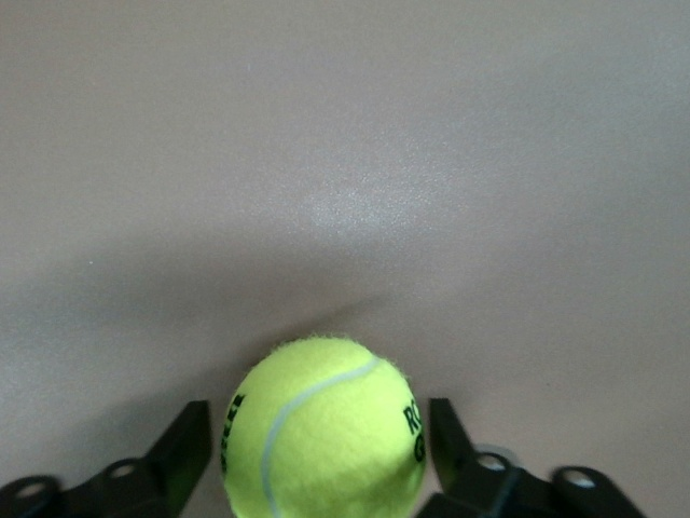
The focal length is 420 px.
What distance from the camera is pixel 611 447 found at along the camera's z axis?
18.6 cm

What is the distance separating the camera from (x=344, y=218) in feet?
0.550

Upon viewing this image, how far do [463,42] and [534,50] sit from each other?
1.24 inches

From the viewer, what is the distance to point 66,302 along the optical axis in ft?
0.511

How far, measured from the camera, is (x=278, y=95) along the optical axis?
0.534 feet

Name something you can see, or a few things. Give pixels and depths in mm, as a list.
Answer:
- tennis ball [323, 427]: 111 mm

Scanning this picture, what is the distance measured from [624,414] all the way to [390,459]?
0.135m

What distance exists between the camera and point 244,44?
16.1 cm

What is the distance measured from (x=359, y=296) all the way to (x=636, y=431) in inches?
5.59

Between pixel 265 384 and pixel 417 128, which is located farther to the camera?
pixel 417 128

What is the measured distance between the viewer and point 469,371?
0.176m

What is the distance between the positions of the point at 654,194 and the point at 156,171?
0.211m

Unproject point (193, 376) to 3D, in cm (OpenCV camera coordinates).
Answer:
(-6.0, 4.5, 16.3)

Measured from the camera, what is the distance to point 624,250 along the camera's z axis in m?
0.183

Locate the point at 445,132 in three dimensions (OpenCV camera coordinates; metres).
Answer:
(0.040, -0.053, 0.172)

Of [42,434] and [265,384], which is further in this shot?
[42,434]

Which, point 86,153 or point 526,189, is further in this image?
point 526,189

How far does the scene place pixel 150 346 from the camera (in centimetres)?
16.0
